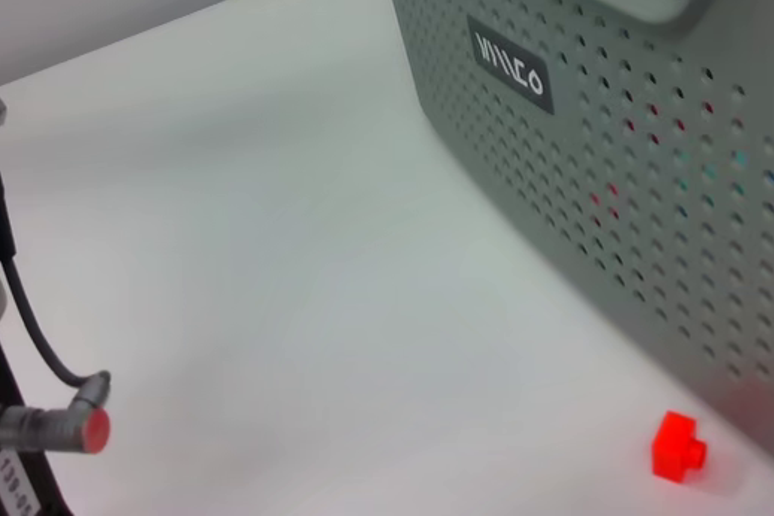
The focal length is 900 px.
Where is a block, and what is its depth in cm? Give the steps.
Position in the image: (676, 446)
Edge pixels: (669, 479), (690, 418)
Size in the image = √((690 - 669)² + (479 - 418)²) = 65 px
Physical size ≈ 2.0 cm
Distance from the camera = focal length × physical size / size in the image = 900 × 2.0 / 65 = 27.7 cm
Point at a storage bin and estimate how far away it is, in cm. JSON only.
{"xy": [613, 130], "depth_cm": 27.0}
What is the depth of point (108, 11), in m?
0.676
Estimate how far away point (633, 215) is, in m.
0.284
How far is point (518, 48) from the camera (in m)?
0.304
